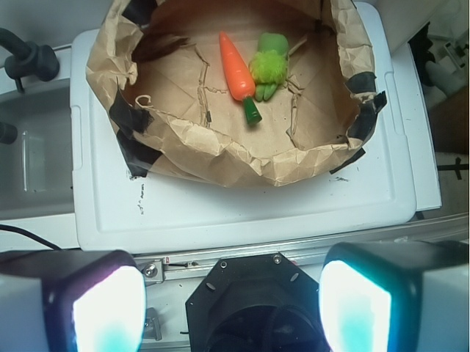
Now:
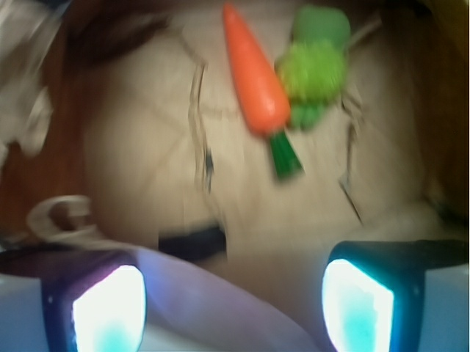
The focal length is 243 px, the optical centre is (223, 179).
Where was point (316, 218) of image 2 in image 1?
[272, 152]
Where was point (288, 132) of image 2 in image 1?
[254, 101]
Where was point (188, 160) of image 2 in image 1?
[196, 116]
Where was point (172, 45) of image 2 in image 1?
[189, 53]
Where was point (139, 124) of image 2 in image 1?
[168, 96]
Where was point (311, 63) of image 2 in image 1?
[265, 61]
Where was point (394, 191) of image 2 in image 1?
[320, 137]
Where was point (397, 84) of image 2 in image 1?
[322, 76]
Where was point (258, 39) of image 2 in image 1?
[239, 51]
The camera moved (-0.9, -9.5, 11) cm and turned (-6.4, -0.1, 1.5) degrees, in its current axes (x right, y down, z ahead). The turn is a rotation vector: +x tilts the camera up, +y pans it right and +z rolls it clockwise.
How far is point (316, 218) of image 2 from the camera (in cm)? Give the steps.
Match in image 1: (272, 152)
Lens distortion: small
Corrected for the turn = (272, 152) rotated by (6.4, 0.1, -1.5) degrees = (272, 123)
Disparity in y = 123 - 218 = -95 px
Pixels from centre = 123 - 179 = -56 px
Depth = (focal length * move down - pixels from centre * move ahead) / disparity = (243 * (-9.5) - (-56) * 11) / (-95) = (-2308.5 - (-616)) / (-95) = -1692.5 / (-95) = 17.8 cm
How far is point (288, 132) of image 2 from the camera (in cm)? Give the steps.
Match in image 1: (254, 101)
Lens distortion: small
Corrected for the turn = (254, 101) rotated by (6.4, 0.1, -1.5) degrees = (253, 69)
Disparity in y = 69 - 132 = -63 px
Pixels from centre = 69 - 179 = -110 px
Depth = (focal length * move down - pixels from centre * move ahead) / disparity = (243 * (-9.5) - (-110) * 11) / (-63) = (-2308.5 - (-1210)) / (-63) = -1098.5 / (-63) = 17.4 cm
